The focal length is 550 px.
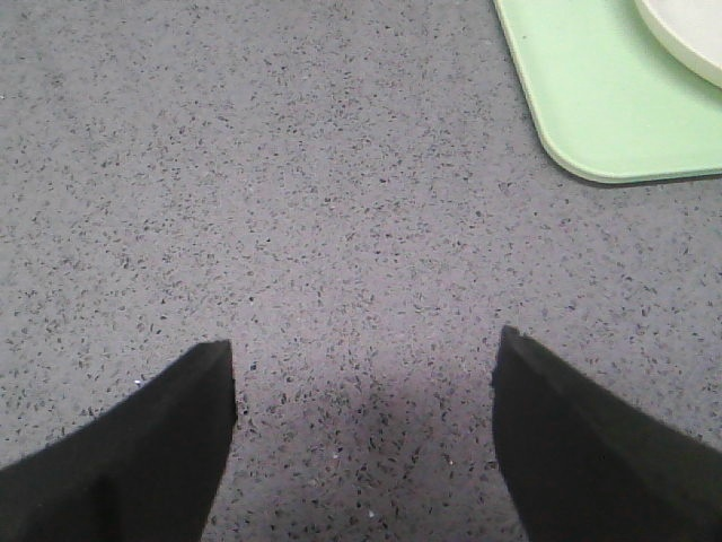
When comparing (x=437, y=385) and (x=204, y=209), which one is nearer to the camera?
(x=437, y=385)

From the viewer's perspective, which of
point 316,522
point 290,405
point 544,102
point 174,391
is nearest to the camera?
point 174,391

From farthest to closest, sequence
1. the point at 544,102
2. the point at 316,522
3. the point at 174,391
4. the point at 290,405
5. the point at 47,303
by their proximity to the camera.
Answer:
the point at 544,102 > the point at 47,303 > the point at 290,405 > the point at 316,522 > the point at 174,391

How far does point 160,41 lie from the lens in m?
0.35

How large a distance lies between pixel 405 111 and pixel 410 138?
20mm

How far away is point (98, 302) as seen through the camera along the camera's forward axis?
26.2 cm

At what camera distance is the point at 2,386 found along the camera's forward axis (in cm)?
24.2

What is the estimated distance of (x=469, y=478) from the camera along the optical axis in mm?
224

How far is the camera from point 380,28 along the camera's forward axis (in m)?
0.35

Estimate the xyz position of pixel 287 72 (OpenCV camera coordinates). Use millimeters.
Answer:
(-45, -104, 333)

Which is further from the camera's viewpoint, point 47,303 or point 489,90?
point 489,90

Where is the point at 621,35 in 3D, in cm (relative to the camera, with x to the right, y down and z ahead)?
(16.0, -13.0, 34.5)

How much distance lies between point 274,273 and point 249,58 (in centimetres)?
14.8

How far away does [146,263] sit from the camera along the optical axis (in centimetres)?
27.1

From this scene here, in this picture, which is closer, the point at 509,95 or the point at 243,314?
the point at 243,314

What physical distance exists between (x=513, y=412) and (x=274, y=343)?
16.3 centimetres

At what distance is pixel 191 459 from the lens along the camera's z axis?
9.1cm

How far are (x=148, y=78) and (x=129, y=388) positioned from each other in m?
0.19

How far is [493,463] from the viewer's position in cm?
22.6

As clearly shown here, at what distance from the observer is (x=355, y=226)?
0.921 feet

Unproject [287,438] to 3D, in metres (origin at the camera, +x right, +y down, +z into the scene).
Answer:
(-0.031, 0.080, 0.232)

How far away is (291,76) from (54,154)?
13.8cm

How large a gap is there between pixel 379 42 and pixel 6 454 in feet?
0.95
